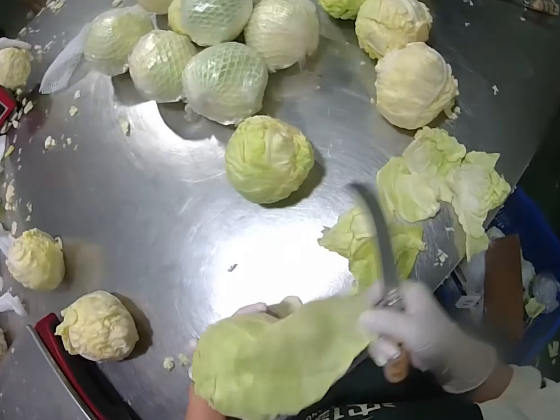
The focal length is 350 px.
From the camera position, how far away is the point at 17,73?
0.63 meters

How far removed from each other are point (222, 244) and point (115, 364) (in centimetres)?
31.3

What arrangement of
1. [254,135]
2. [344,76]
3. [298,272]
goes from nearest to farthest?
[254,135] → [298,272] → [344,76]

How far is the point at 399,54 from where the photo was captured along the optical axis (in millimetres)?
438

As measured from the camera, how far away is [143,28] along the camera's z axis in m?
0.57

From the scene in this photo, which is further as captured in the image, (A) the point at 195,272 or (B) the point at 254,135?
(A) the point at 195,272

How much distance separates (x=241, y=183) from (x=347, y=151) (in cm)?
18.6

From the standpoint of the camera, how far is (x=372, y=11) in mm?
471

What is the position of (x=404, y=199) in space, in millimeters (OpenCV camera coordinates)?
(184, -12, 492)

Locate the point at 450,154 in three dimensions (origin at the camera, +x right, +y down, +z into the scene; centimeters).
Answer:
(26.6, -7.9, 48.7)

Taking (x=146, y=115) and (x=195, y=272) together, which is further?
(x=146, y=115)

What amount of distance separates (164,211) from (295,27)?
0.38 metres

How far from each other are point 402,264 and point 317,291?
0.418 ft

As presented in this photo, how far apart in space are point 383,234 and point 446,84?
1.002 feet

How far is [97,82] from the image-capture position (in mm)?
682

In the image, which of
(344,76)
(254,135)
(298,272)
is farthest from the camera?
(344,76)

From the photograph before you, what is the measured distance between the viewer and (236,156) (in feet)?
1.47

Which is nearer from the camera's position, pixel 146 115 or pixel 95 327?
pixel 95 327

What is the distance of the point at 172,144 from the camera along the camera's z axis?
0.59 metres

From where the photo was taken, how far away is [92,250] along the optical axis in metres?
0.59

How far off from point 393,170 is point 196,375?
1.241 feet

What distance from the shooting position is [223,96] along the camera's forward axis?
47.8cm

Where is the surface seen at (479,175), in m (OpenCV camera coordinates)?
(0.306, -0.045, 0.467)
